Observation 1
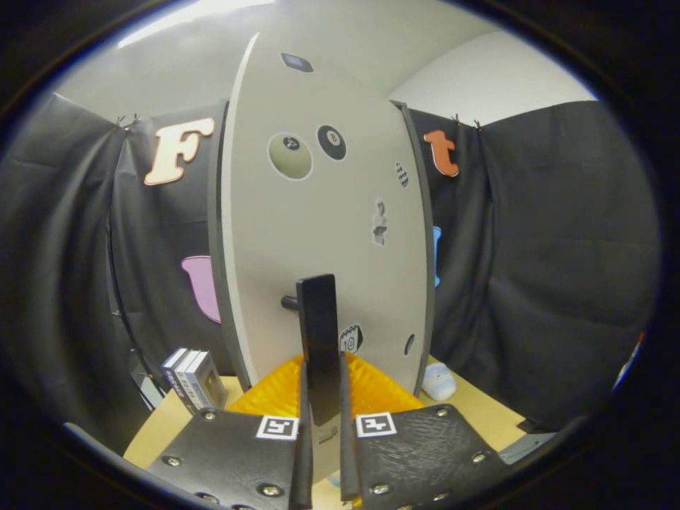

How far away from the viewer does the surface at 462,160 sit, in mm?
957

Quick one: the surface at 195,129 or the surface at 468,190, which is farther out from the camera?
surface at 468,190

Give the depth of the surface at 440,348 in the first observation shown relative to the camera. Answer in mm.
1014

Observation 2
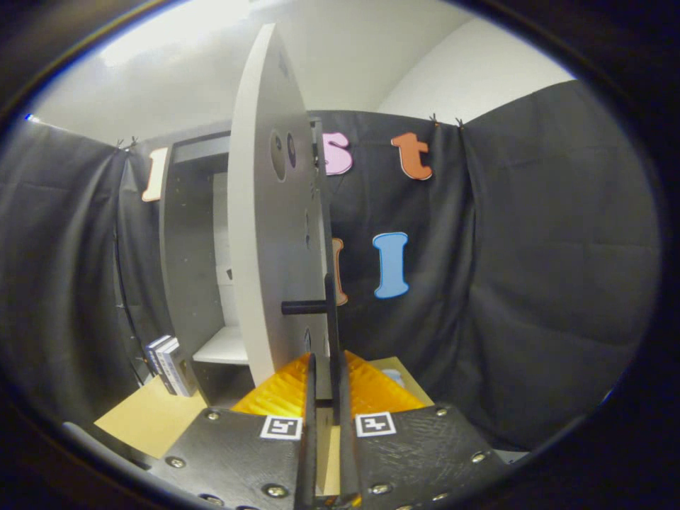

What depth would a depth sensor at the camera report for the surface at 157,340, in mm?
614

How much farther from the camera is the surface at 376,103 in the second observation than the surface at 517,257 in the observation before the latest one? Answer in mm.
1226

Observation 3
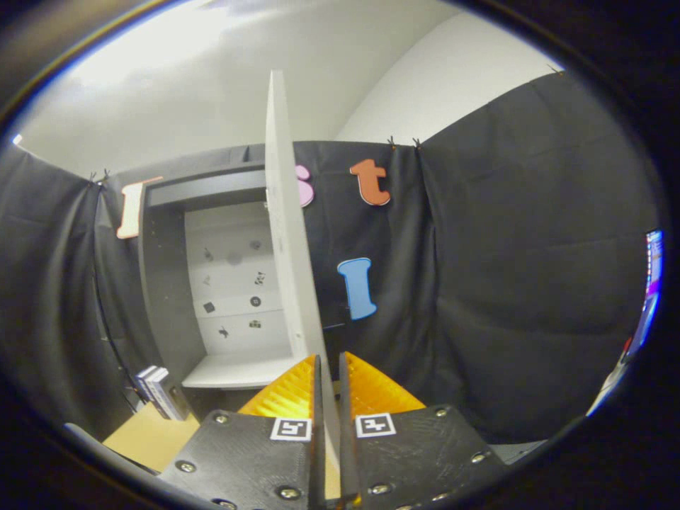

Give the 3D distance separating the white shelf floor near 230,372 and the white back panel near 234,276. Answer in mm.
369

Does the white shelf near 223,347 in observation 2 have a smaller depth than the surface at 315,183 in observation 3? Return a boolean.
true

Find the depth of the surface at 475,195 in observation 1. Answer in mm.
978

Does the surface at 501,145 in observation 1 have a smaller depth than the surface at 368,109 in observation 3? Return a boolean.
true

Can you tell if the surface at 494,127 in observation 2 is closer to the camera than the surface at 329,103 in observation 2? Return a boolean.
true

